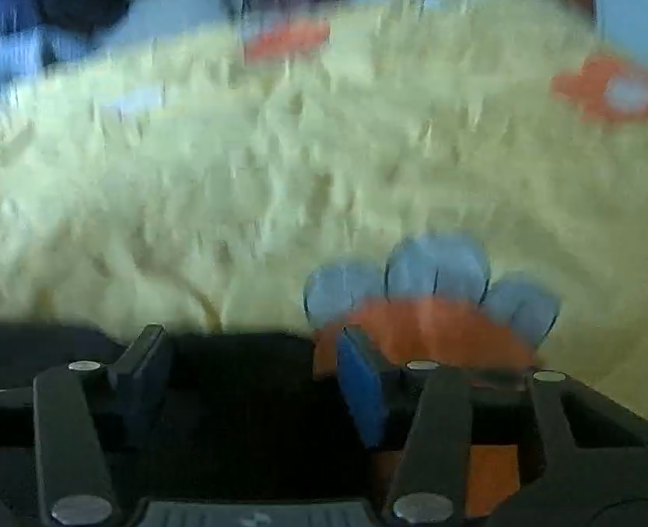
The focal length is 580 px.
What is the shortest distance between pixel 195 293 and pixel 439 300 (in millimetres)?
104

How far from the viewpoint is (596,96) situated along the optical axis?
312mm

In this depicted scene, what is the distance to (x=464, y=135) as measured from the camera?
31.4 centimetres

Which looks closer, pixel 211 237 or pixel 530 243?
pixel 530 243

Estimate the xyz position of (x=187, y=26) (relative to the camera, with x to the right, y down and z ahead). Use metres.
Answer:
(-0.437, -0.773, 1.752)

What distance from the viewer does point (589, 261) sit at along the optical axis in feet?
0.71

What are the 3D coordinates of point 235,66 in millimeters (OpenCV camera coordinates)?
(-78, -177, 497)

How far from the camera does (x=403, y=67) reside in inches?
15.95

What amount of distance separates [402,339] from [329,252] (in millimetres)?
64

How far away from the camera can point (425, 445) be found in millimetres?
74

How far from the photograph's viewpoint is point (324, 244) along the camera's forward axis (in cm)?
26.2

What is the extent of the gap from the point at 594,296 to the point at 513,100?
0.17 meters

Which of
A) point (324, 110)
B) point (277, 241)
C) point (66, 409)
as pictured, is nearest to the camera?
point (66, 409)

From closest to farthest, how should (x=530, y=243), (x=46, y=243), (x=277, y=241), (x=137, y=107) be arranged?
(x=530, y=243)
(x=277, y=241)
(x=46, y=243)
(x=137, y=107)

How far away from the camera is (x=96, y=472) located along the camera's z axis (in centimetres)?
6.4

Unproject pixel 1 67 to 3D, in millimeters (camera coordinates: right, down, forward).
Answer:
(-613, -369, 942)

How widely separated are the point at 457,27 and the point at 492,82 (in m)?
0.13

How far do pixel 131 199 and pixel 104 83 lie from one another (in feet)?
0.96

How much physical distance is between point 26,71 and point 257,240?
35.02 inches

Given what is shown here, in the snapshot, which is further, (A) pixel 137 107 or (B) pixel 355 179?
(A) pixel 137 107

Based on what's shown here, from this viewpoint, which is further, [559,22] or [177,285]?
[559,22]

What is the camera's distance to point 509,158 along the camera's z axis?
0.28 meters

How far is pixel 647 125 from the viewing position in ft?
0.92
